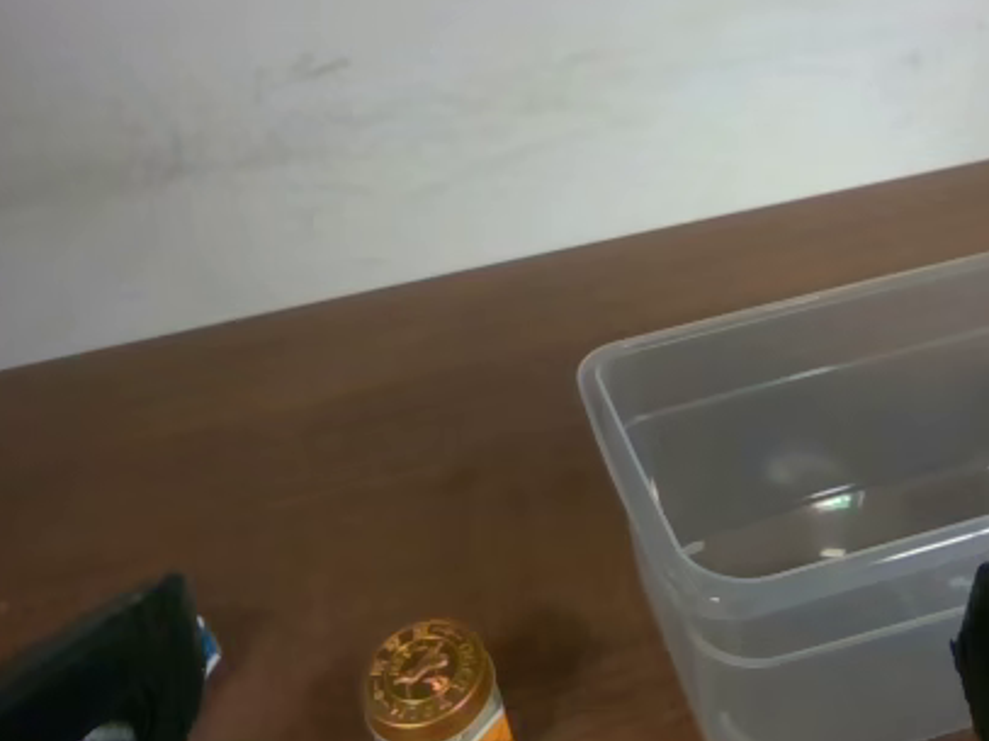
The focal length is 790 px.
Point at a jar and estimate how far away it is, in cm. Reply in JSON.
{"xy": [436, 720], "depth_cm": 22.7}
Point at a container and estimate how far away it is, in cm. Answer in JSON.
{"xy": [863, 431], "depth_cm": 33.9}
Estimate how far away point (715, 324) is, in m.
0.30
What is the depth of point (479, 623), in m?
0.32
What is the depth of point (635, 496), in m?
0.23
